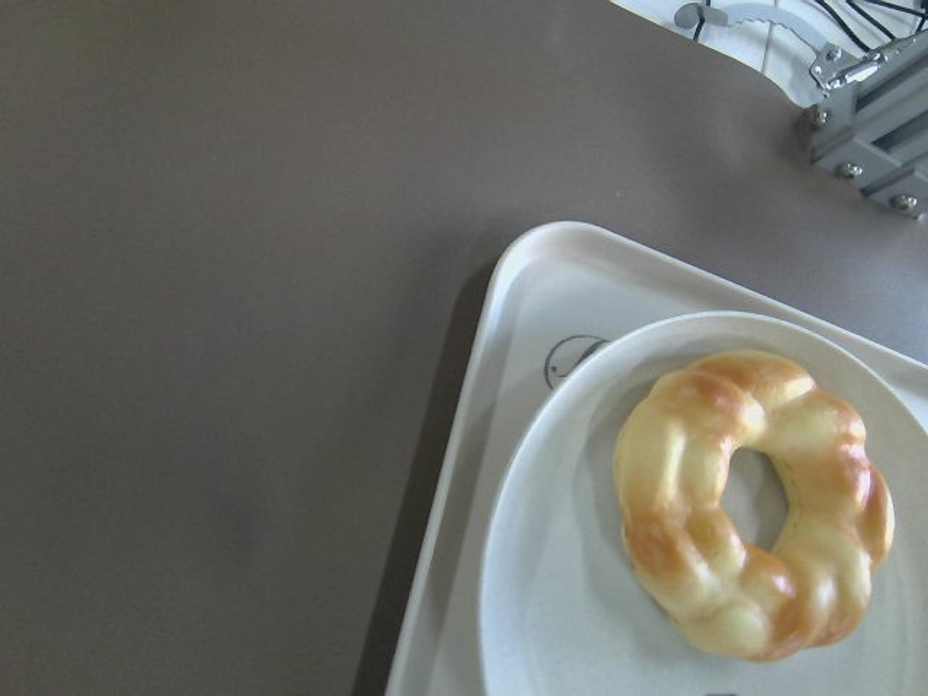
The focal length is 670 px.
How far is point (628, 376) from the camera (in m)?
0.237
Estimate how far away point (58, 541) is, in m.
0.185
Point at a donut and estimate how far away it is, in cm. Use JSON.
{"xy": [743, 601], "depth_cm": 20.9}
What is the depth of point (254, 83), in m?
0.237
